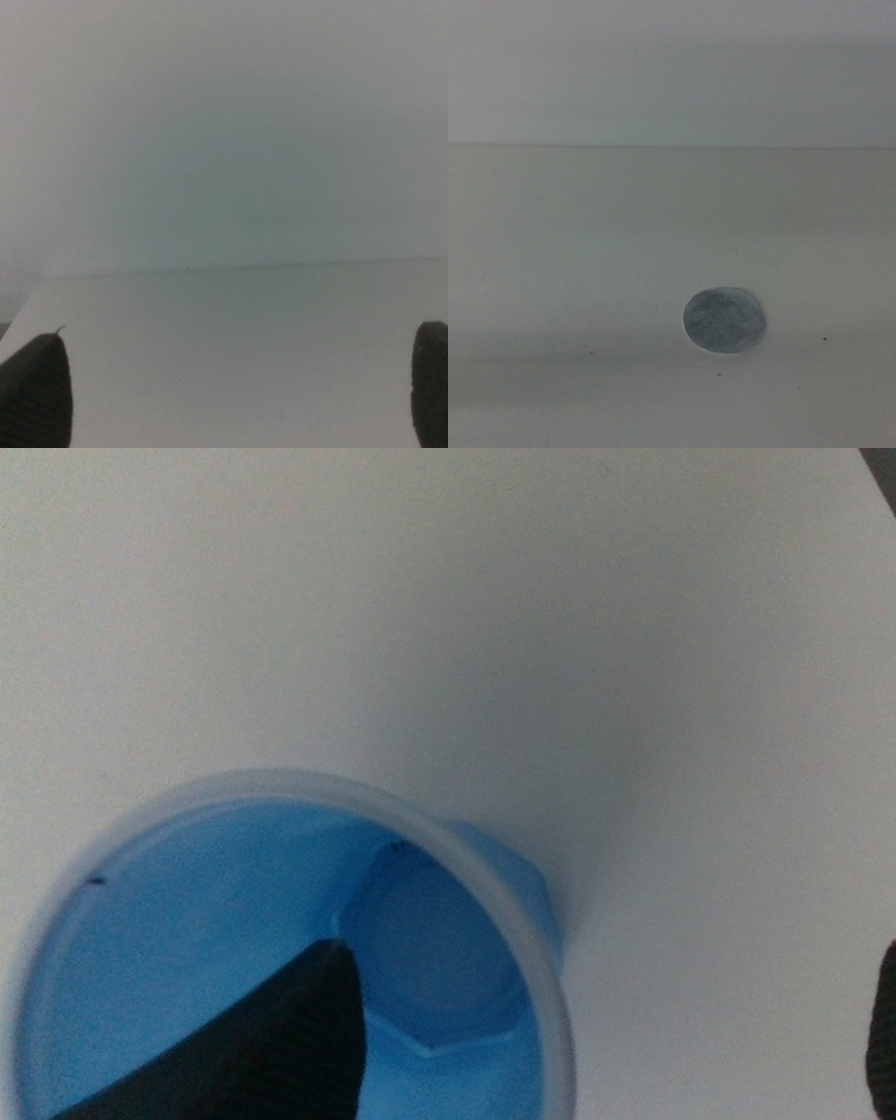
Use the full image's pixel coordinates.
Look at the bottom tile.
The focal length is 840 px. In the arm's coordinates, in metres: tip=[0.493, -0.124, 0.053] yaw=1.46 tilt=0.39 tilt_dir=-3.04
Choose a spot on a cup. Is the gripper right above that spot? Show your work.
Cup: at (194, 914)
Spot straight below the gripper: (621, 952)
Error right in the image ≈ -0.061 m
Error up in the image ≈ 0.014 m
Image right, in the arm's axes = (cos(yaw), sin(yaw)) = (cos(1.46), sin(1.46)) = (0.111, 0.994)
Image up, in the arm's axes = (-sin(yaw), cos(yaw)) = (-0.994, 0.111)
Move = error right * image right + error up * image up = -0.061 * (0.111, 0.994) + 0.014 * (-0.994, 0.111) = (-0.021, -0.059) m
New position = tip + move = (0.493, -0.124) + (-0.021, -0.059) = (0.472, -0.183) m
Distance to move = sqrt((-0.021)^2 + (-0.059)^2) = 0.063 m
Lined up (within 0.02 m)? 0.063 >= 0.02, so no
